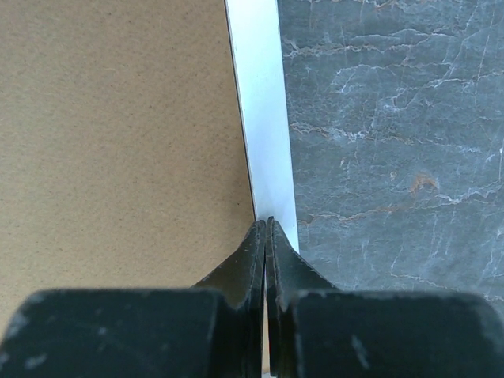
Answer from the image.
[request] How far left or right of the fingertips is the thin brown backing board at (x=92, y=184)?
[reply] Left: 0.071 m
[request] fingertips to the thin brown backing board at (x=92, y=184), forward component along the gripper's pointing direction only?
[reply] 0.008 m
